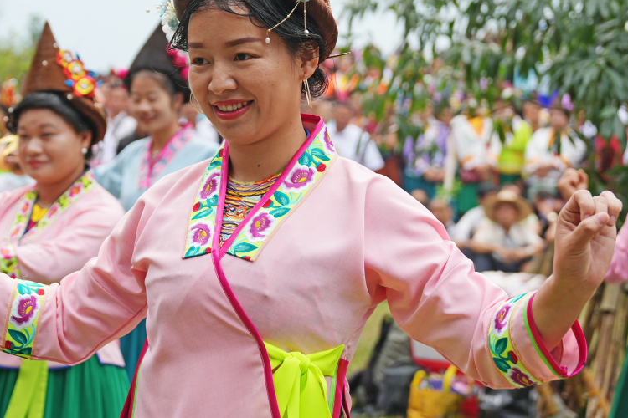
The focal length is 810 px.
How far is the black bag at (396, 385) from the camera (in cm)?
479.7
